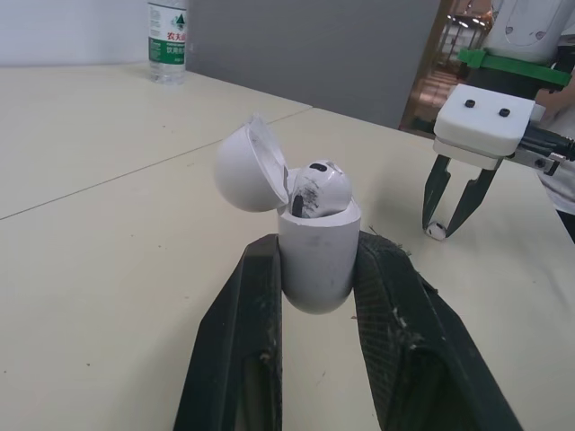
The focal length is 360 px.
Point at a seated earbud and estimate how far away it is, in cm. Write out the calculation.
Pixel: (319, 189)
Edge pixels: (292, 194), (349, 183)
Size in the image = √((349 - 292)² + (194 - 183)²) = 58 px
Actual size ≈ 1.4 cm
Distance = focal length × actual size / size in the image = 360 × 1.4 / 58 = 8.7 cm
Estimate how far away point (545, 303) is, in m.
0.258
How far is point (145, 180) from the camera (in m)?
0.308
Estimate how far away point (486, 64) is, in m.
0.242
